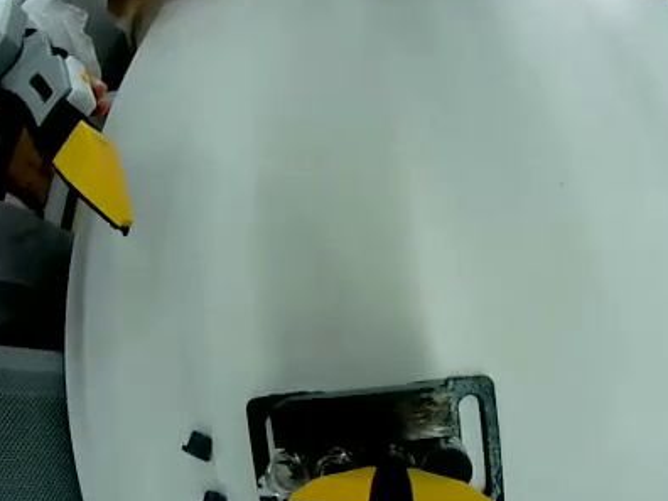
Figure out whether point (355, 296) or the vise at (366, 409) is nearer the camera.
the vise at (366, 409)
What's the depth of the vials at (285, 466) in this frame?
13.4 cm
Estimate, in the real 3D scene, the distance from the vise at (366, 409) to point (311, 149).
17.4 cm
